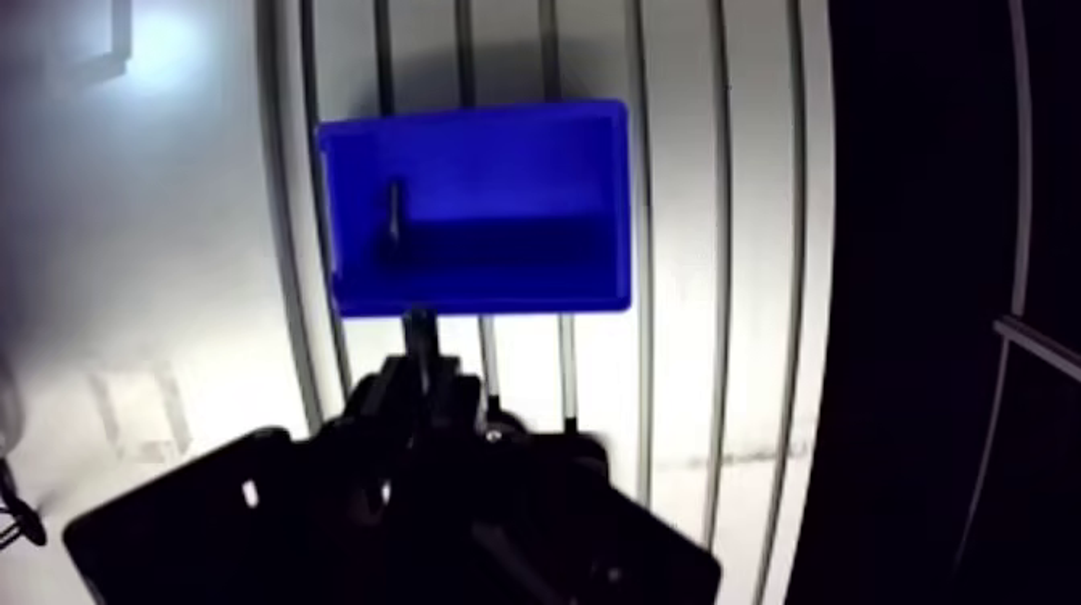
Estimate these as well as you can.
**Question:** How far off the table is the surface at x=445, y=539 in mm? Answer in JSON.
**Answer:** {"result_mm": 285}

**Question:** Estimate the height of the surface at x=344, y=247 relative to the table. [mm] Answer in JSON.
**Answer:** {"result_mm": 25}

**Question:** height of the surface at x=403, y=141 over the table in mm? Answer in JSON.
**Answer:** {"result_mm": 0}

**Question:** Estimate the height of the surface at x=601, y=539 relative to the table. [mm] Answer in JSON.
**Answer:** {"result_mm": 279}

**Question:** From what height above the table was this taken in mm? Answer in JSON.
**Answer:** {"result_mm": 364}

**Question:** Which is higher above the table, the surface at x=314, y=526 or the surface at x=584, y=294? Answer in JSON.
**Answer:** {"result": "surface at x=314, y=526"}

